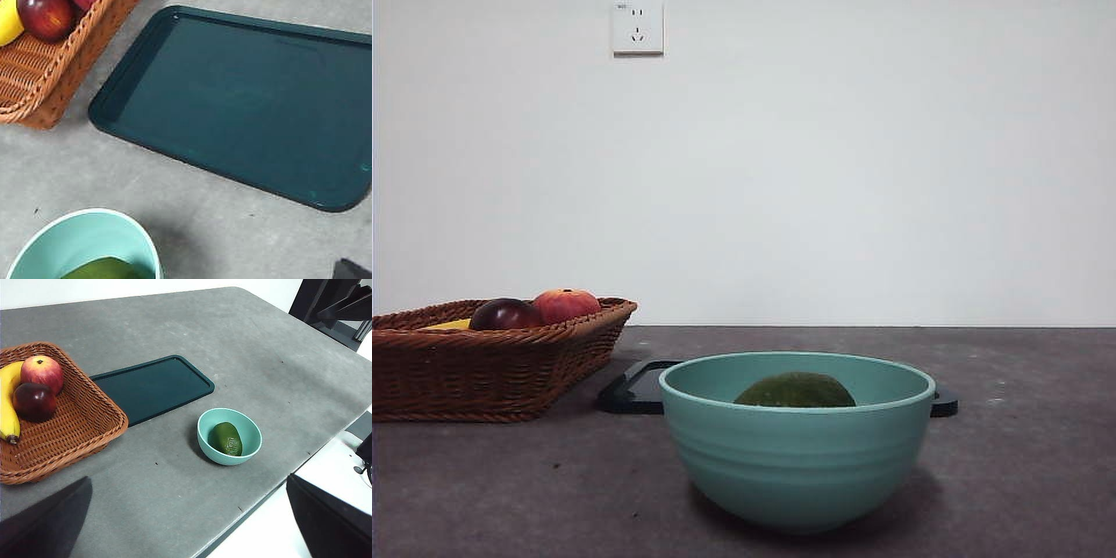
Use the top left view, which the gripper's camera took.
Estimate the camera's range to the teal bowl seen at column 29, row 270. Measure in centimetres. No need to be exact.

37 cm

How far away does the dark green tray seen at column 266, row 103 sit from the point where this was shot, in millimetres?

450 mm

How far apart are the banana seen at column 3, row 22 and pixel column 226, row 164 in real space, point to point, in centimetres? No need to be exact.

32 cm

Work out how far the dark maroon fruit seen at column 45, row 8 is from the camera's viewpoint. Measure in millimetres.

534 mm

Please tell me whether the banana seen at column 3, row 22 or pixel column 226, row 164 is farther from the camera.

the banana seen at column 3, row 22

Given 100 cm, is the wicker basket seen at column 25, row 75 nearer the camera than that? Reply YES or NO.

YES

